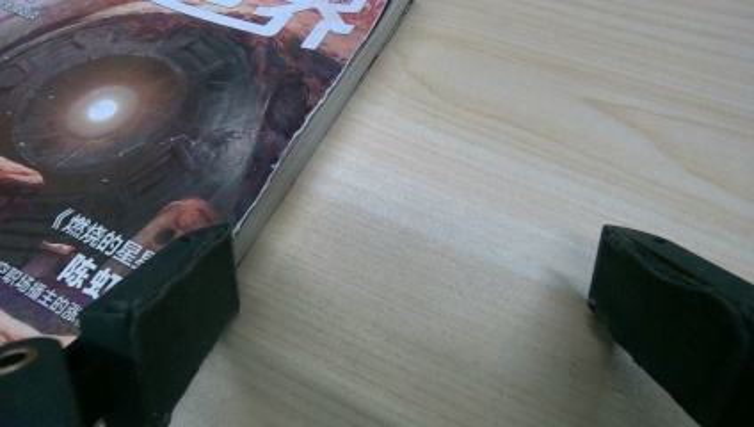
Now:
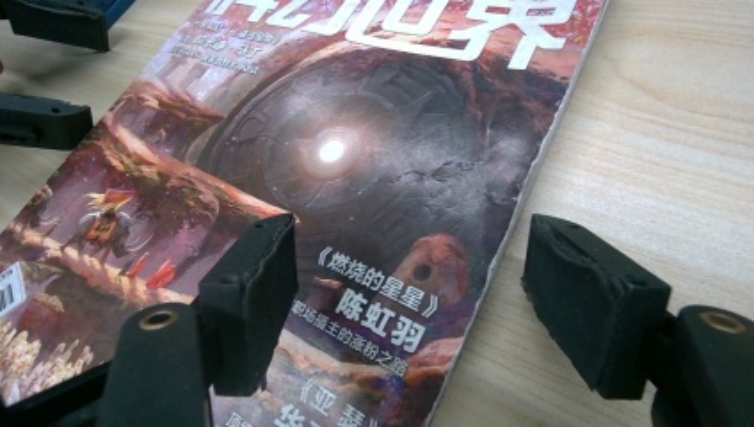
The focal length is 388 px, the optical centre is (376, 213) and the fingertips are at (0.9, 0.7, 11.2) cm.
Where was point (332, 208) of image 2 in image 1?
[86, 168]
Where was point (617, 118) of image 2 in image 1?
[396, 105]
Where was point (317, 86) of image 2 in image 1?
[104, 42]
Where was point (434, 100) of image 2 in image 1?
[224, 69]
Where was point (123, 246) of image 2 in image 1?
out of view
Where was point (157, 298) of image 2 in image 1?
out of view
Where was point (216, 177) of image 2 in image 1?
out of view
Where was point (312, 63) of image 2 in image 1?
[104, 17]
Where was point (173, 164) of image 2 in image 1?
out of view
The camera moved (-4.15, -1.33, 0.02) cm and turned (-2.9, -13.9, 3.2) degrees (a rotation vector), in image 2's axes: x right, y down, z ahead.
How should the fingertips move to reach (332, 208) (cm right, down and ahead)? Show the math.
Same point in image 1: (86, 168)
Lens distortion: small
Corrected for the turn = (86, 168) rotated by (2.9, 13.9, -3.2) degrees = (209, 167)
Disparity in x = 209 - 332 = -123 px
Pixels from centre = 209 - 376 = -167 px
Depth = (focal length * move right - pixels from centre * move ahead) / disparity = (388 * (-4.15) - (-167) * 0.02) / (-123) = (-1610.2 - (-3.34)) / (-123) = -1606.86 / (-123) = 13.1 cm
Right of the camera = (x - centre x) * depth / focal length = (332 - 376) * 13.1 / 388 = -1.5 cm
Down from the camera = (y - centre y) * depth / focal length = (208 - 213) * 13.1 / 388 = -0.2 cm
From the fingertips = (right, down, depth) - fingertips = (-1.5, -0.2, 13.1) - (0.9, 0.7, 11.2) = (-2.4, -0.9, 1.9) cm
If I closed now, would that point be between the fingertips? no
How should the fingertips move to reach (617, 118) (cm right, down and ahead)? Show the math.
Same point in image 1: (396, 105)
Lens distortion: small
Corrected for the turn = (396, 105) rotated by (2.9, 13.9, -3.2) degrees = (487, 75)
Disparity in x = 487 - 617 = -130 px
Pixels from centre = 487 - 376 = 111 px
Depth = (focal length * move right - pixels from centre * move ahead) / disparity = (388 * (-4.15) - 111 * 0.02) / (-130) = (-1610.2 - 2.22) / (-130) = -1612.42 / (-130) = 12.4 cm
Right of the camera = (x - centre x) * depth / focal length = (617 - 376) * 12.4 / 388 = 7.7 cm
Down from the camera = (y - centre y) * depth / focal length = (118 - 213) * 12.4 / 388 = -3.0 cm
From the fingertips = (right, down, depth) - fingertips = (7.7, -3.0, 12.4) - (0.9, 0.7, 11.2) = (6.8, -3.7, 1.2) cm
If I closed now, would that point be between the fingertips? no
